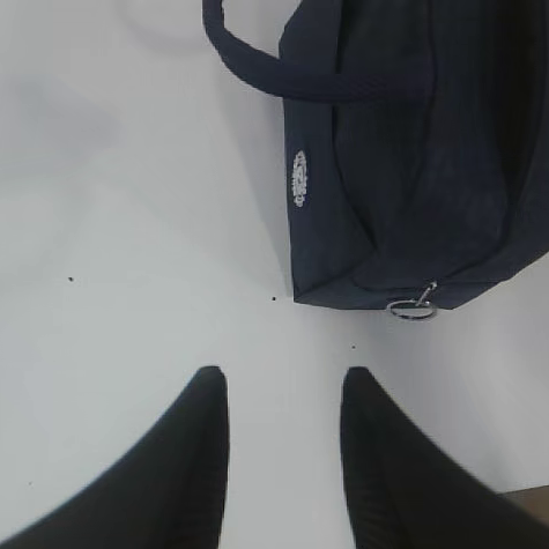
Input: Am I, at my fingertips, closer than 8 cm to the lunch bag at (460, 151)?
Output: no
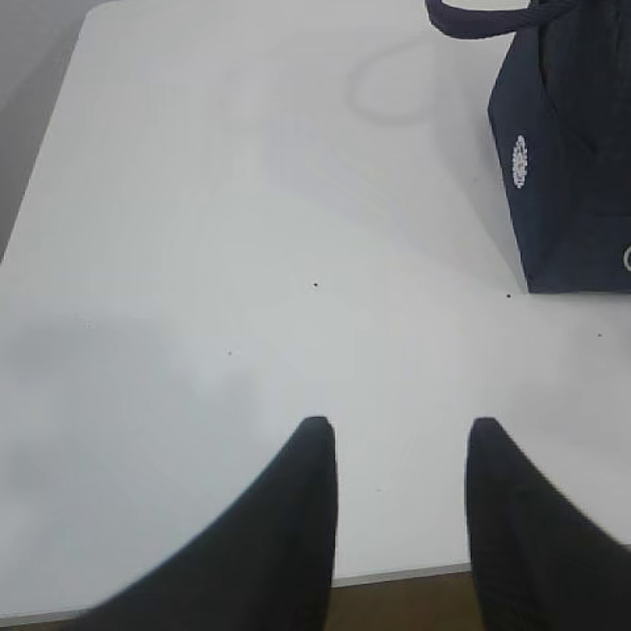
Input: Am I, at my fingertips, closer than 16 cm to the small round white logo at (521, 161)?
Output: no
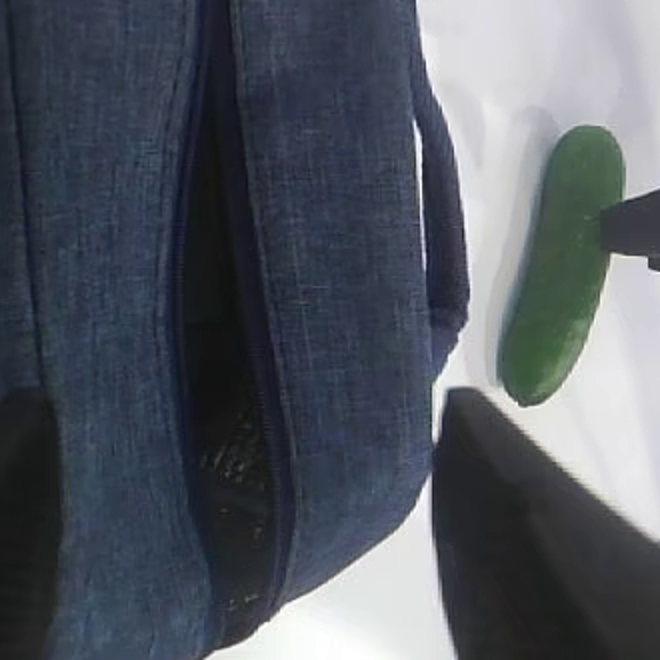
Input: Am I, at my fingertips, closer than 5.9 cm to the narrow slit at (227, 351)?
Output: no
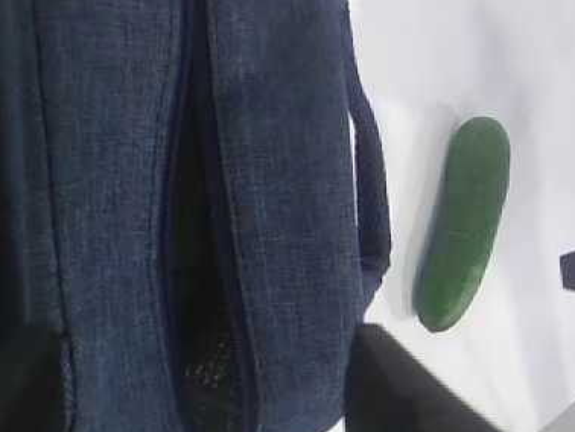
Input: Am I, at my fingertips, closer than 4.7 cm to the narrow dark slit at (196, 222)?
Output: no
